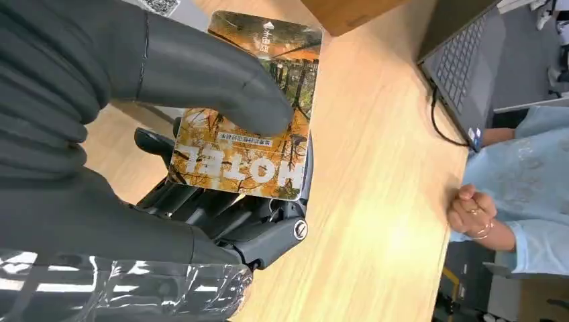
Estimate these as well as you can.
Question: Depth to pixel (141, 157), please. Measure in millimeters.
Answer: 215 mm

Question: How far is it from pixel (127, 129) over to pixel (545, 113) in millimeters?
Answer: 995 mm

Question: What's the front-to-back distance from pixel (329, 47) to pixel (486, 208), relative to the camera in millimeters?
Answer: 126 mm

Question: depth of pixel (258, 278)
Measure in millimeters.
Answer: 263 mm

